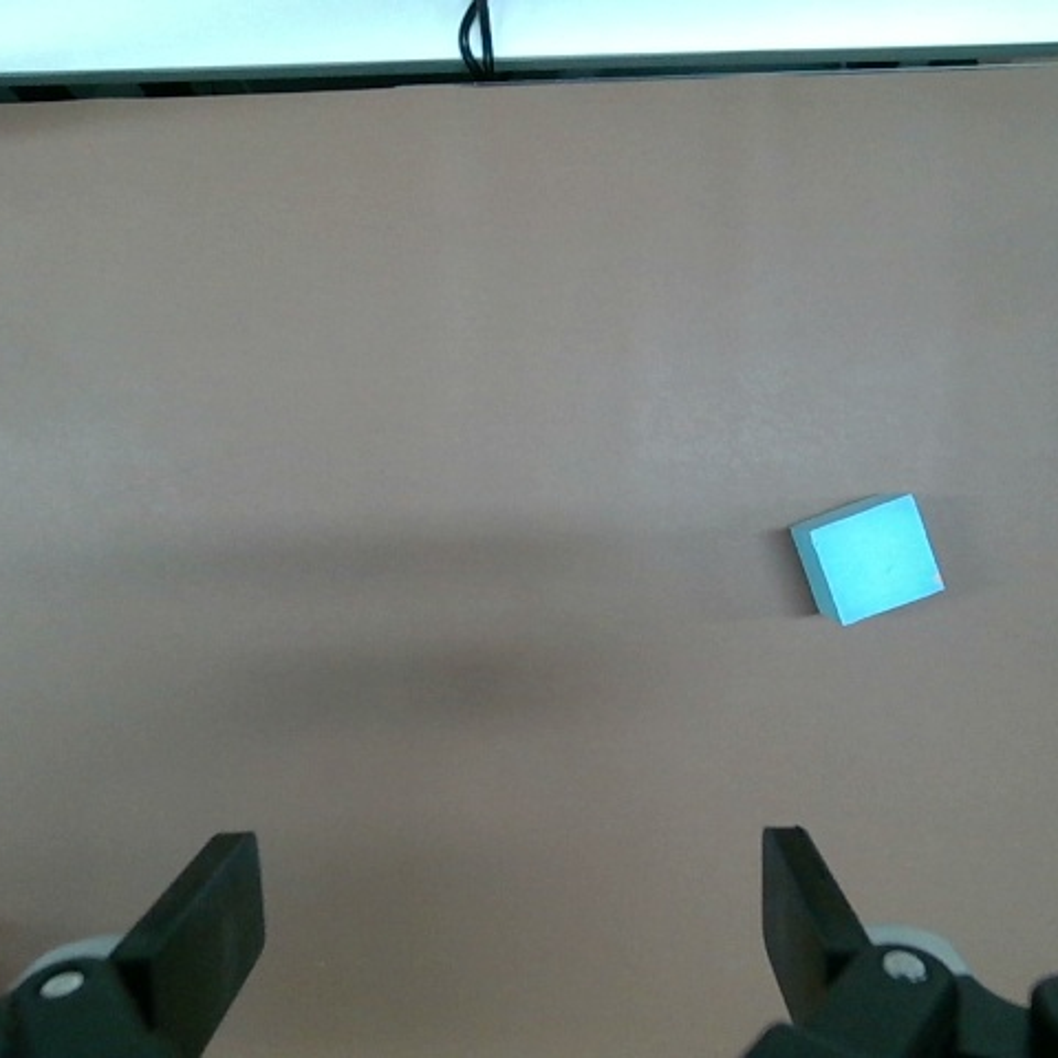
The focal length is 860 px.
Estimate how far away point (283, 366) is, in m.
0.552
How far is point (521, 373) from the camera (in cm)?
54.4
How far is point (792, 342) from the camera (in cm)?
53.4
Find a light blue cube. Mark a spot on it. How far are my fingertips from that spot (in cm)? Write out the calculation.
Where the fingertips would meet: pixel (513, 842), depth ≈ 16.4 cm
Light blue cube: pixel (865, 552), depth ≈ 48.5 cm
Forward = object depth − fingertip depth = 48.5 − 16.4 = 32.1 cm
Right of the fingertips ≈ 17.9 cm
Down from the fingertips ≈ -4.9 cm
Distance = √(forward² + right² + down²) = √(32.1² + 17.9² + (-4.9)²) = 37.1 cm
